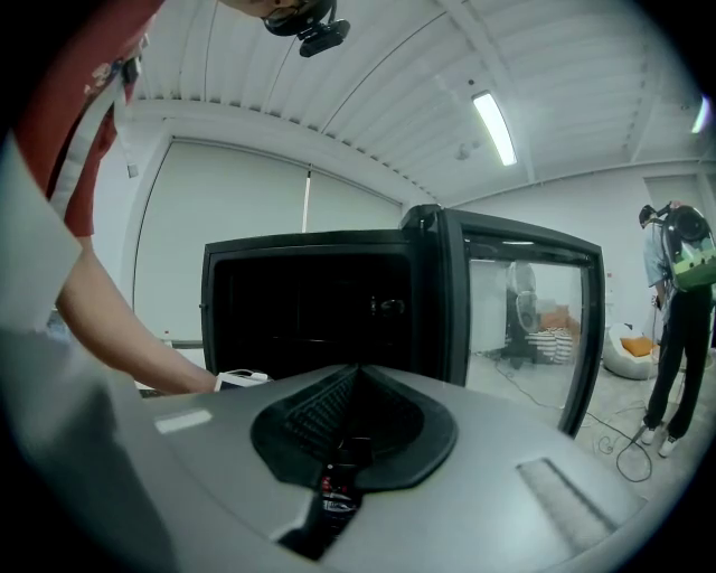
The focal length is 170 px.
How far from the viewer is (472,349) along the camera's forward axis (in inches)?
6.54

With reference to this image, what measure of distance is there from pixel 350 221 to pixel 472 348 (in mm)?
2412

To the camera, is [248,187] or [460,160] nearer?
[248,187]

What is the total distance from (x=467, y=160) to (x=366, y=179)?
163.2cm

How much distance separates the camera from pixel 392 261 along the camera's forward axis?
0.232 metres

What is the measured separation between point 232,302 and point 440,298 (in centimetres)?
33.5

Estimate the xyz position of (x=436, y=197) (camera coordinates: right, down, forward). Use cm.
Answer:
(168.4, -184.6, 325.2)

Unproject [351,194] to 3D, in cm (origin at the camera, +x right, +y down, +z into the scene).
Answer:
(-11.0, -134.5, 239.6)

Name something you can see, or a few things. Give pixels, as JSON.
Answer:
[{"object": "open fridge", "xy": [313, 301]}]

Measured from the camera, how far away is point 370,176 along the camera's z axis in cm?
231.8

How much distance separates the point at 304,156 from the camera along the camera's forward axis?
1831mm

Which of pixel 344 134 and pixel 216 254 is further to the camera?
pixel 344 134

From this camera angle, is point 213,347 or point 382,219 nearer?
point 213,347

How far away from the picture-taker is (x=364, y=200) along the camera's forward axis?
2532 millimetres

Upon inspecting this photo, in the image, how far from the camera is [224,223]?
1400 mm

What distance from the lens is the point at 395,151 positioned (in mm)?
2086

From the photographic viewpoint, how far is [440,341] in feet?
0.485

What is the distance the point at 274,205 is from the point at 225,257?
1.867 m
